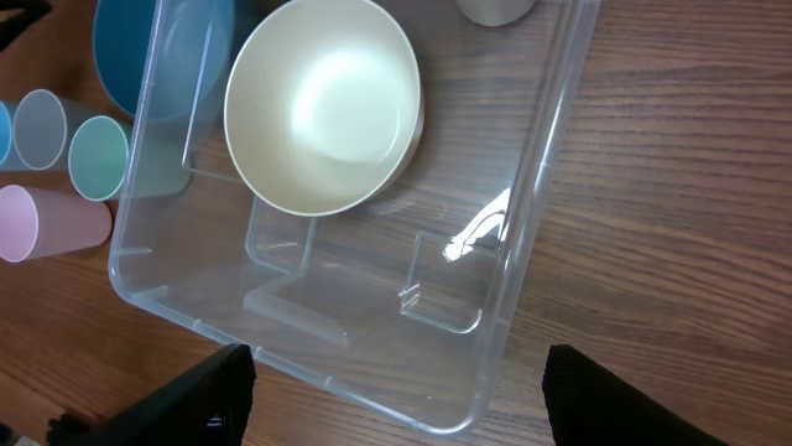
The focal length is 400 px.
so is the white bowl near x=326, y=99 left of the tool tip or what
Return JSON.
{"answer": true}
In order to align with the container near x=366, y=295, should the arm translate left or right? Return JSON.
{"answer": "left"}
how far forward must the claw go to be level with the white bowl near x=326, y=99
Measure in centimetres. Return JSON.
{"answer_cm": 31.5}
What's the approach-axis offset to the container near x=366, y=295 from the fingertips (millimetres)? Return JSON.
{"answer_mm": 236}
